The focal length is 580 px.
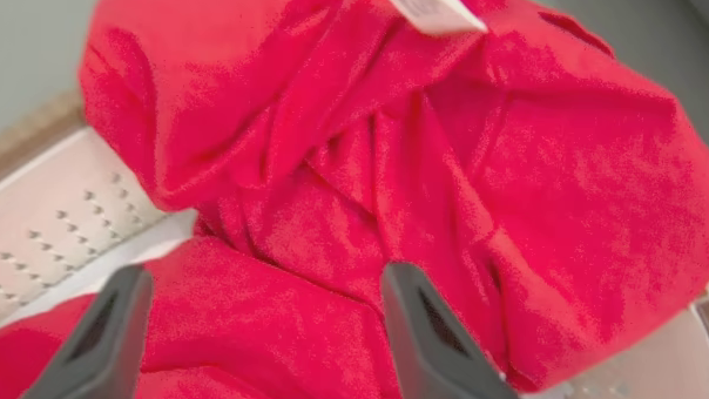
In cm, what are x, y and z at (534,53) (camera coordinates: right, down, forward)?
(5.4, -4.4, 18.9)

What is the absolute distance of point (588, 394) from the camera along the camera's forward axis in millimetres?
260

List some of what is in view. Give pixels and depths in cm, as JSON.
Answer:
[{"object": "red clothing", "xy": [324, 198], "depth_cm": 21.6}]

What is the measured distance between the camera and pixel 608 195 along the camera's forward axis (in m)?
0.202

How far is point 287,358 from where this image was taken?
0.666 feet

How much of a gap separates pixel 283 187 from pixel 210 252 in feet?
0.130

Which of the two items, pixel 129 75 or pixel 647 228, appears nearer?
pixel 129 75

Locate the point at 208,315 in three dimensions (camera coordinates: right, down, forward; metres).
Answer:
(-0.053, 0.043, 0.204)

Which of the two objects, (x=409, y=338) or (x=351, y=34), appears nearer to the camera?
(x=409, y=338)

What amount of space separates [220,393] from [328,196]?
0.268ft

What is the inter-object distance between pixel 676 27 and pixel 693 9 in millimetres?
21

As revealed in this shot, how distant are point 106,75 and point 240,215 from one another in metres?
0.073

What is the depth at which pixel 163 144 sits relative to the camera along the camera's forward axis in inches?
6.95

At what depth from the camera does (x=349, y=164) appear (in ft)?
0.683

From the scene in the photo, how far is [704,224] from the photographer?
19.8 centimetres

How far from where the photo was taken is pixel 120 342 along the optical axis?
0.080m

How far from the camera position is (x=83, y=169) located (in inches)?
7.50

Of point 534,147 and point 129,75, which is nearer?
point 129,75
